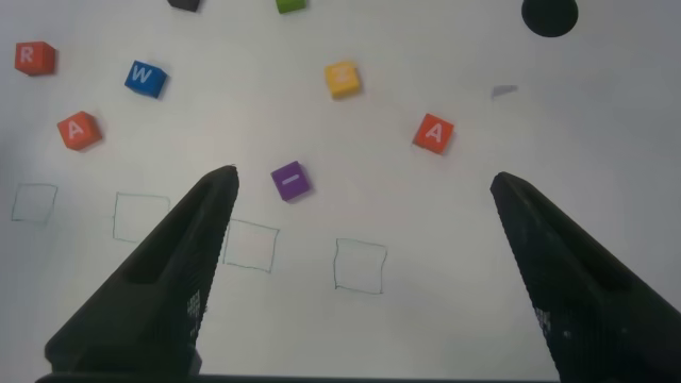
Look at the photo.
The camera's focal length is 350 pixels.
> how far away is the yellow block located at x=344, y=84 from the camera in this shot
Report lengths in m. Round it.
I'd estimate 0.35 metres.
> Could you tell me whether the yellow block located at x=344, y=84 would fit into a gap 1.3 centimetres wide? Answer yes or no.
No.
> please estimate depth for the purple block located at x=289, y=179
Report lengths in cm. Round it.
Its depth is about 34 centimetres.
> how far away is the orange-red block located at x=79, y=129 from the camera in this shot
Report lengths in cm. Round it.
The depth is 35 centimetres.
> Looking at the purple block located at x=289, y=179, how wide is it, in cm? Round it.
Something like 3 centimetres.
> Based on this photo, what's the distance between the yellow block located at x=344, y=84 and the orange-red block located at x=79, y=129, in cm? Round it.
Close to 28 centimetres.
